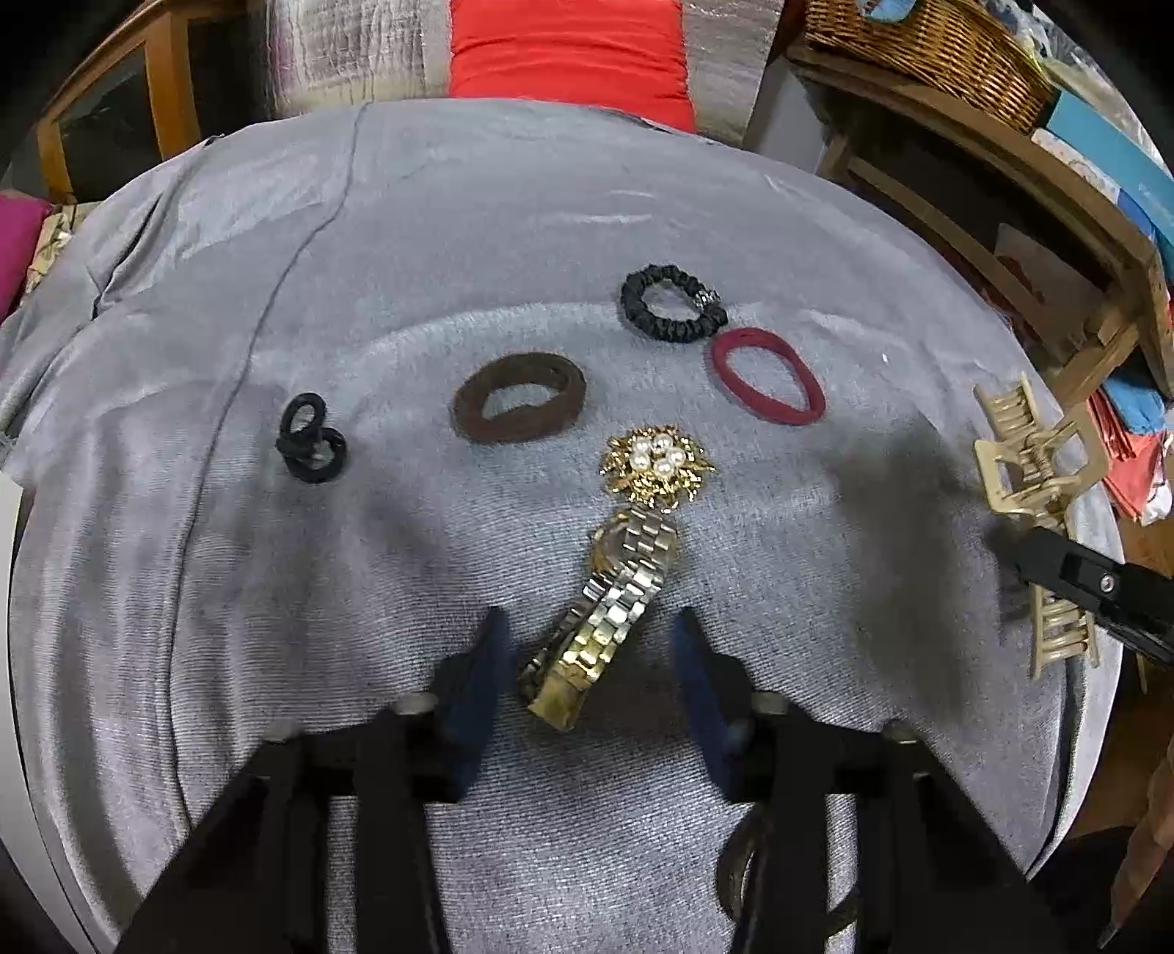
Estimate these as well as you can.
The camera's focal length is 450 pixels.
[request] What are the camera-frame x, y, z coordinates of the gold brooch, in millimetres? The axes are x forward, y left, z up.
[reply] (149, -23, 13)
